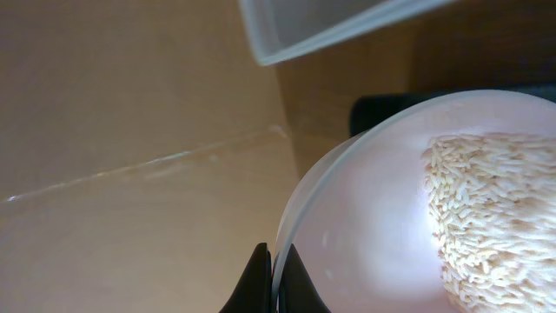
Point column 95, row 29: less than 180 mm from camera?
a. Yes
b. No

b

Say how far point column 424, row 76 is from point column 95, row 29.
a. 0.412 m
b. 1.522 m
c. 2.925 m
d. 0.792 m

a

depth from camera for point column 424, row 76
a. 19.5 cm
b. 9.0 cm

a

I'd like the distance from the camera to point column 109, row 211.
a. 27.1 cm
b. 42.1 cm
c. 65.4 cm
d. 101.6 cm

b

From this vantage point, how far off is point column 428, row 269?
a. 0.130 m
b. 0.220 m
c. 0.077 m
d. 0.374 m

a

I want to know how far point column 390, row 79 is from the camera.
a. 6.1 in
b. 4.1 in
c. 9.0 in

c

